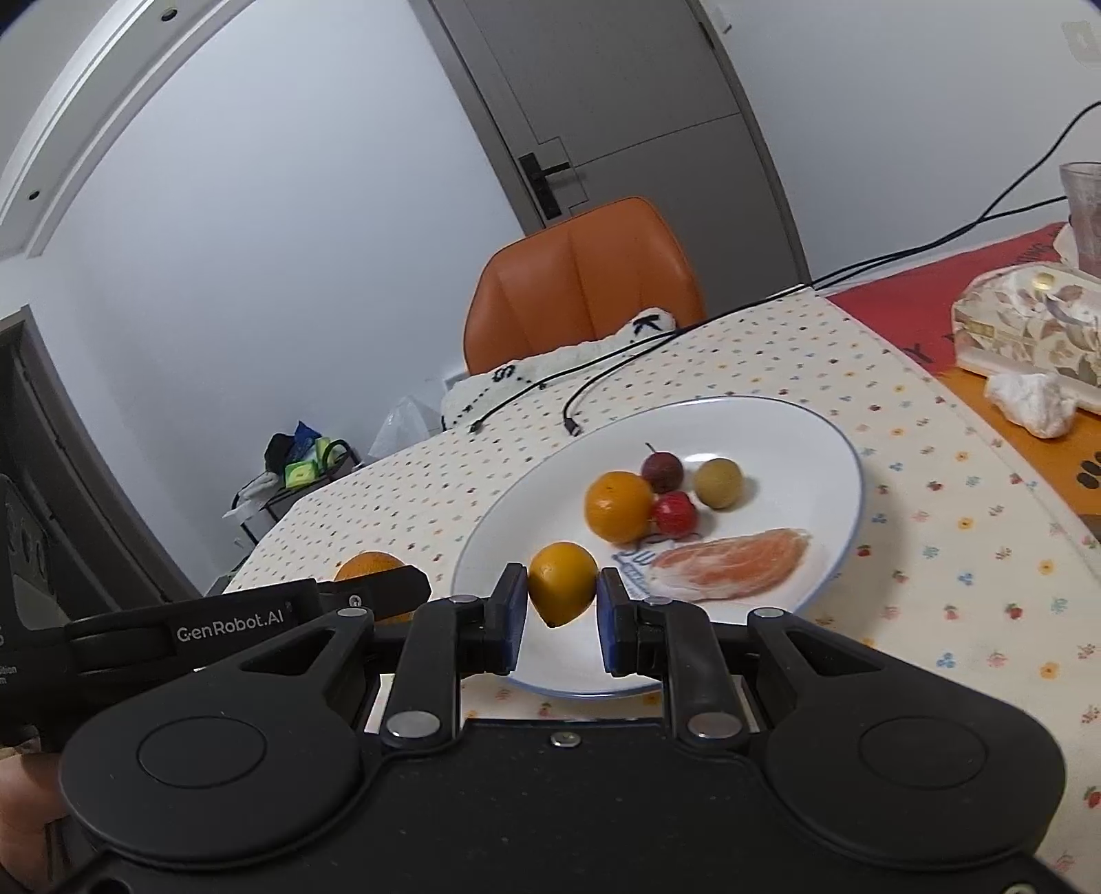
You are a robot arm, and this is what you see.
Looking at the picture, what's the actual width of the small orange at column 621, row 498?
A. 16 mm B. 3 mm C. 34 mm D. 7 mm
C.
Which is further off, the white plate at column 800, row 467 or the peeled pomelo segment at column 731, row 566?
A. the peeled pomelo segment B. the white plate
B.
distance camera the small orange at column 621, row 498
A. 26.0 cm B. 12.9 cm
A.
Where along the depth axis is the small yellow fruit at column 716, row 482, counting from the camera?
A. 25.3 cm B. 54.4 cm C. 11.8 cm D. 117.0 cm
A.
